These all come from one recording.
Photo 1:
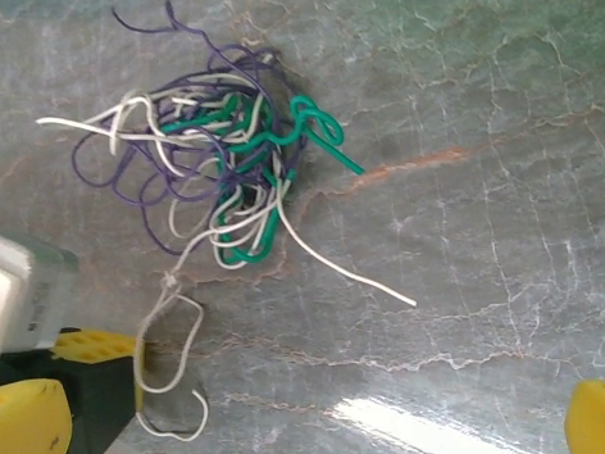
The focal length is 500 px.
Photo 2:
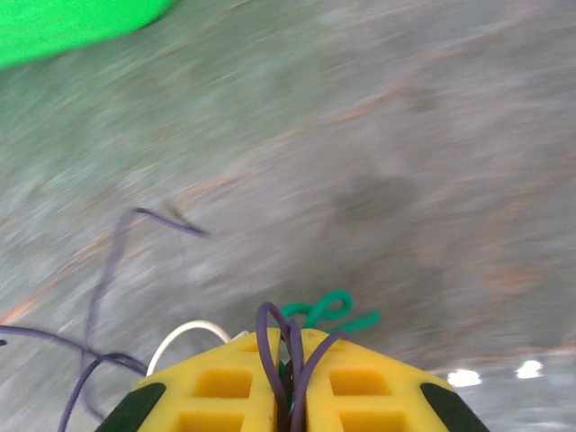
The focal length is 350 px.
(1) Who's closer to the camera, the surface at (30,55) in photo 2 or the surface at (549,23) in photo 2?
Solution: surface at (549,23) in photo 2
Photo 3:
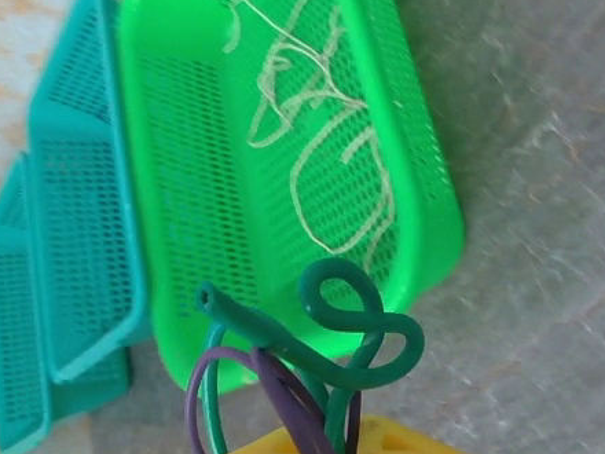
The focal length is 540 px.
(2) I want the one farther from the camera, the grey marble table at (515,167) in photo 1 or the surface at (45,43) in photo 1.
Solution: surface at (45,43) in photo 1
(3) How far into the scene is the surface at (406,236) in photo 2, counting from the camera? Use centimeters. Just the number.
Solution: 11.5
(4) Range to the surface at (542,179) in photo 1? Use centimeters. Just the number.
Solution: 18.8
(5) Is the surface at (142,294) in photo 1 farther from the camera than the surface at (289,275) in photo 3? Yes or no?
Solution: No.
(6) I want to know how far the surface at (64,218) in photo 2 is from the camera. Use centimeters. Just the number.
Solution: 14.5
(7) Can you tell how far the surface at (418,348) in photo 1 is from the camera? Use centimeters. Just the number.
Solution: 21.2
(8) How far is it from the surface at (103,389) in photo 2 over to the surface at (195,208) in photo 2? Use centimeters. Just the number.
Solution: 8.5
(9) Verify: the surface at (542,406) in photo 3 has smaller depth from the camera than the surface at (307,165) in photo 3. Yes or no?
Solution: Yes.
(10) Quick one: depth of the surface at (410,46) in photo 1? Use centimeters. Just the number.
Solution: 21.8
